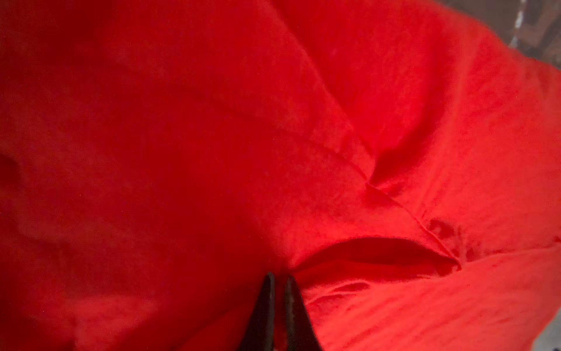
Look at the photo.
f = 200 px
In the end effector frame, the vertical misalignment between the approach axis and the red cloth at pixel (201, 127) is 3 inches up.
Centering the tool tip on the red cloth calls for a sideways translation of 1 inch left.
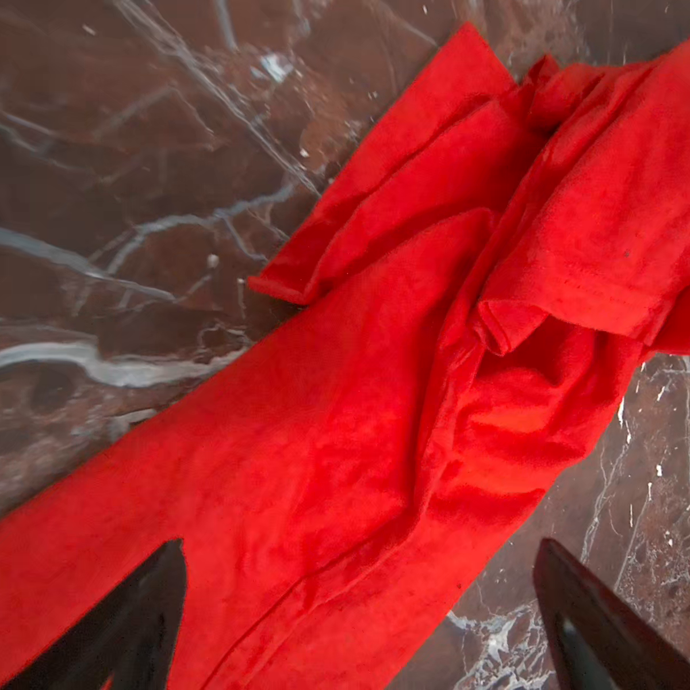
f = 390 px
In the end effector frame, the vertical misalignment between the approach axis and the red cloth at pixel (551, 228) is 2 inches up.
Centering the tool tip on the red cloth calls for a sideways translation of 3 inches right.
